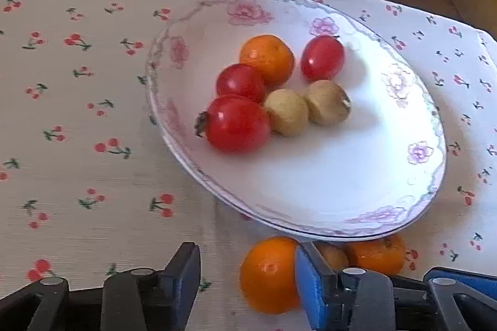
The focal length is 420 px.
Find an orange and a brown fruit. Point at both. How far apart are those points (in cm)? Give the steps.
Orange: at (265, 52), depth ≈ 23.9 cm
Brown fruit: at (327, 100), depth ≈ 23.7 cm
Gap in the image plane ≈ 4.6 cm
Depth gap = 23.9 - 23.7 = 0.2 cm
Straight-line distance = √(gap in the image plane² + depth gap²) = √(4.6² + 0.2²) = 4.6 cm
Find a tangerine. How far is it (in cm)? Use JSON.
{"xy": [382, 254], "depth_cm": 19.9}
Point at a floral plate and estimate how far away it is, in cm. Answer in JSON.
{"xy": [363, 177], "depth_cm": 24.0}
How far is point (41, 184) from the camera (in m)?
0.188
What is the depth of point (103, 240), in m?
0.184
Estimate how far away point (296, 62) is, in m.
0.274
